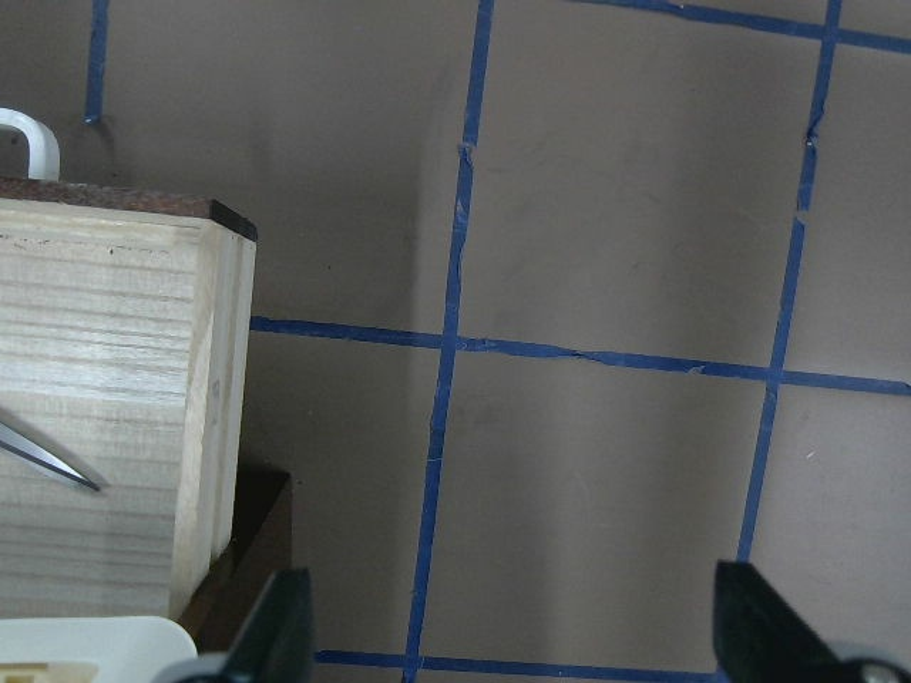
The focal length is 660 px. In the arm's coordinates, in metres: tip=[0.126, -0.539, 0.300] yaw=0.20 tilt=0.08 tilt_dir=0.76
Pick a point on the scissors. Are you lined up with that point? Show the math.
Scissors: pixel (14, 441)
Where the gripper would land: (446, 395)
Offset right in the picture ≈ -0.221 m
Offset up in the picture ≈ 0.002 m
Picture right, in the arm's axes = (cos(yaw), sin(yaw)) = (cos(0.20), sin(0.20)) = (0.980, 0.199)
Picture up, in the arm's axes = (-sin(yaw), cos(yaw)) = (-0.199, 0.980)
Move = offset right * picture right + offset up * picture up = -0.221 * (0.980, 0.199) + 0.002 * (-0.199, 0.980) = (-0.217, -0.042) m
New position = tip + move = (0.126, -0.539) + (-0.217, -0.042) = (-0.091, -0.581) m
Length of the move = sqrt((-0.217)^2 + (-0.042)^2) = 0.221 m
Lined up (within 0.02 m)? 0.221 >= 0.02, so no
